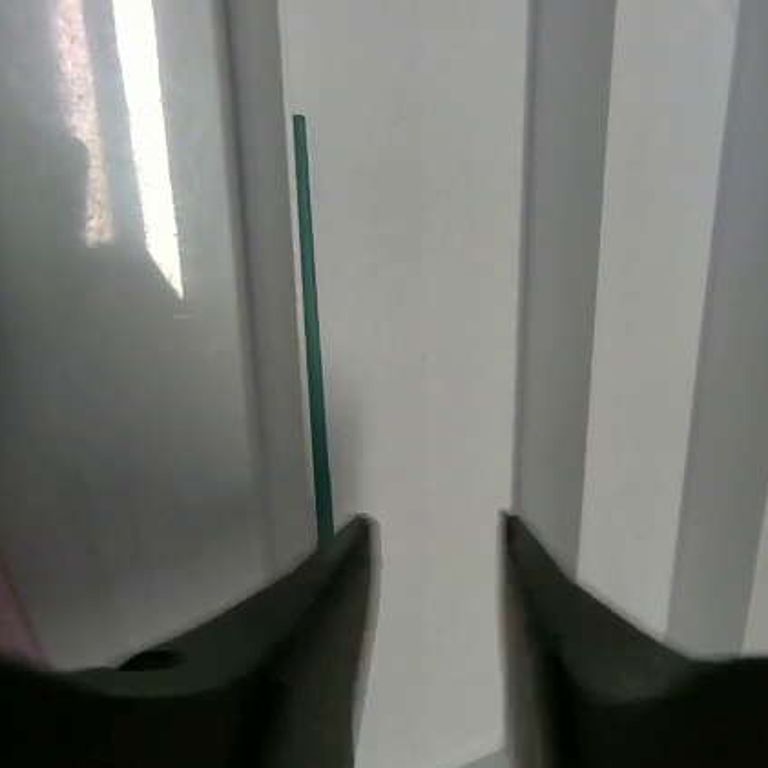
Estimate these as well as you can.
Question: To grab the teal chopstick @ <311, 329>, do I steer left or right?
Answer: left

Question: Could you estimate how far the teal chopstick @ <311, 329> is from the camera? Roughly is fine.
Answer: 176 mm

